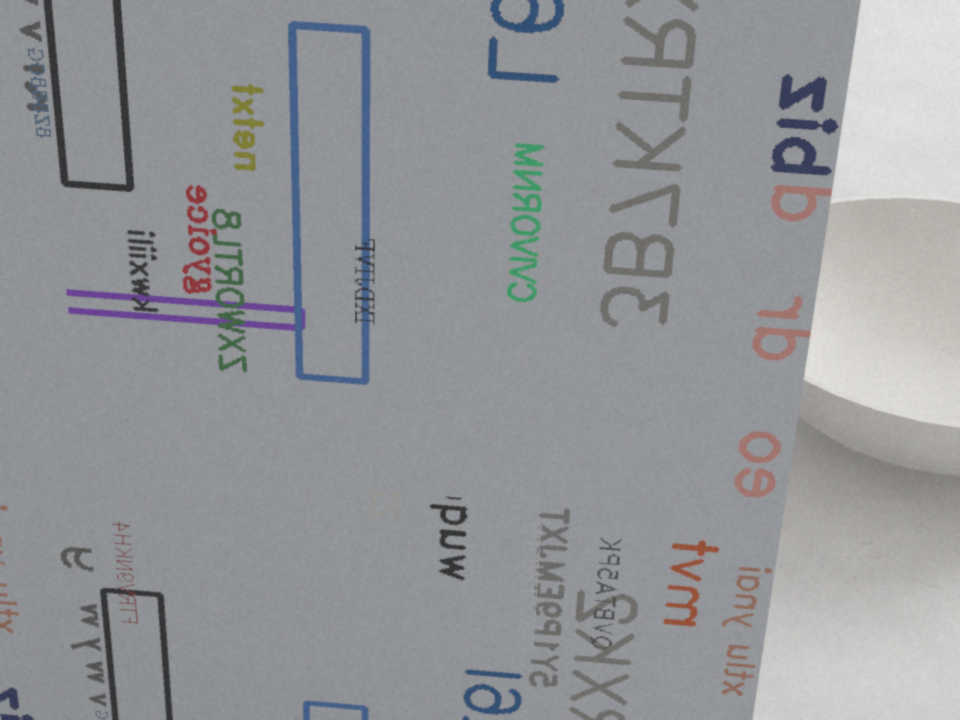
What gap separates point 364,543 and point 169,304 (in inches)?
2.94

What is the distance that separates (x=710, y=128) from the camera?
1.224 feet

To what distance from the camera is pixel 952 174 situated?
0.898m

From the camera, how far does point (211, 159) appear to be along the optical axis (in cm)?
38.7

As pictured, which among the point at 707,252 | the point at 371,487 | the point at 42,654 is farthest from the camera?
the point at 42,654

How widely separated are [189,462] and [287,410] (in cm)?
2.8

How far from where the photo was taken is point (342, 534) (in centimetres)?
43.6

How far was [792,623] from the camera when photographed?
2.010 ft

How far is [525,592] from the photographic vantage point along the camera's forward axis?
1.444 feet

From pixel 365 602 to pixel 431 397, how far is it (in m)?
0.062

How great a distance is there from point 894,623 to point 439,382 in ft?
0.862

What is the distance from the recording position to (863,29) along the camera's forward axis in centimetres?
105.0

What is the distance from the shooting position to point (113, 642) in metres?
0.460

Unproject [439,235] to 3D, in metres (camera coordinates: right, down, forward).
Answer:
(-0.008, -0.026, 0.392)

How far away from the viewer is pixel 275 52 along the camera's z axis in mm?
373

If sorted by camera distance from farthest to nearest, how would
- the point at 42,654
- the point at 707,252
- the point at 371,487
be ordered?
the point at 42,654 > the point at 371,487 > the point at 707,252

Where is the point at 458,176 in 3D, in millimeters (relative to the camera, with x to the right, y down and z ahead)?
(-4, -38, 384)

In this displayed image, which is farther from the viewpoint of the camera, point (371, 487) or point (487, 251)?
point (371, 487)

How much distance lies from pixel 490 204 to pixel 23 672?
0.180 meters

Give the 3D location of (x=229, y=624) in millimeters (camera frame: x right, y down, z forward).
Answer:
(-61, 64, 454)

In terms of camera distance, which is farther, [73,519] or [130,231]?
[73,519]

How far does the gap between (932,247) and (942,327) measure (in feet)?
0.113

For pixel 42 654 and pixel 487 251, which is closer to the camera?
pixel 487 251
